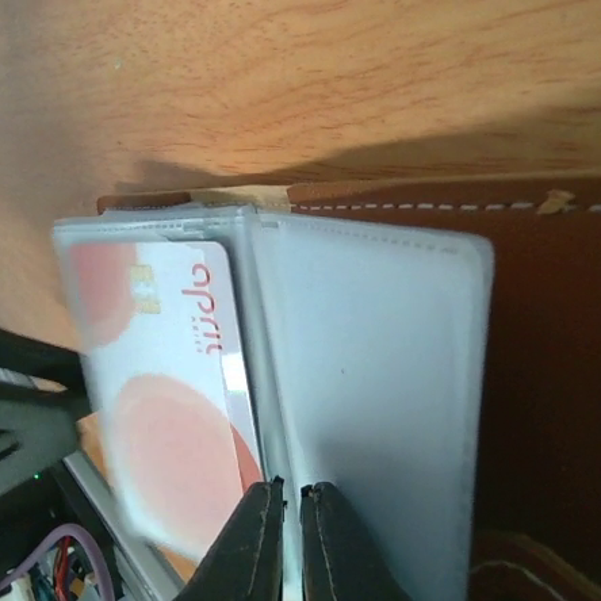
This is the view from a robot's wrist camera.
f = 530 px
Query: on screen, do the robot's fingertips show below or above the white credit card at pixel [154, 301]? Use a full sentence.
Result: The robot's fingertips appear below the white credit card at pixel [154, 301] in the photo.
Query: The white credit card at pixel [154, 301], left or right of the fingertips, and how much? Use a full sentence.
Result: Laterally, the white credit card at pixel [154, 301] lies away from the gripper tips by 1.2 inches to the left.
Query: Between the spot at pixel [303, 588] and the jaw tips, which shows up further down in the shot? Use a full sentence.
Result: The spot at pixel [303, 588] is further down in the shot.
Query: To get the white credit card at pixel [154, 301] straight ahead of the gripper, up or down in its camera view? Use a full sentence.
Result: In image space, the end effector points at the white credit card at pixel [154, 301] after moving up.
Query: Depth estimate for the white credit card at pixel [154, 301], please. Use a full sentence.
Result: The distance from the camera to the white credit card at pixel [154, 301] is 4.8 inches.
